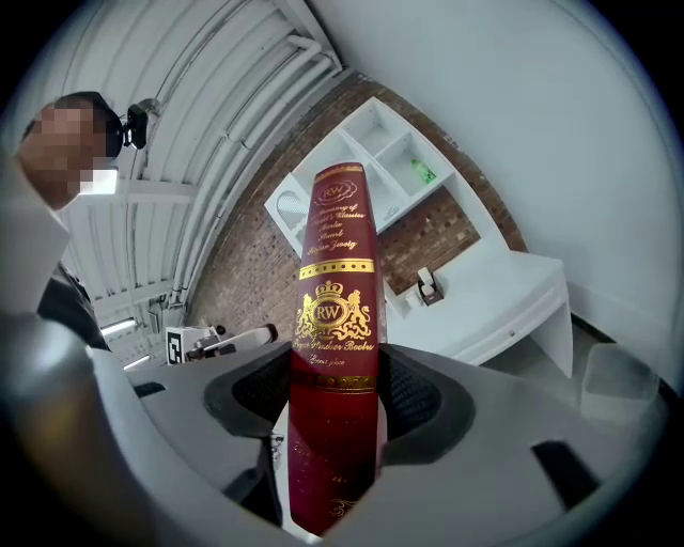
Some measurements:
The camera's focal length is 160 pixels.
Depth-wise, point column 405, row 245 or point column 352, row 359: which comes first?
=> point column 352, row 359
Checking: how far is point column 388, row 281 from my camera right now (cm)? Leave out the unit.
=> 117
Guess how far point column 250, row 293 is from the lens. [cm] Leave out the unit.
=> 173
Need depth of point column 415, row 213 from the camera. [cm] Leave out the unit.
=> 102
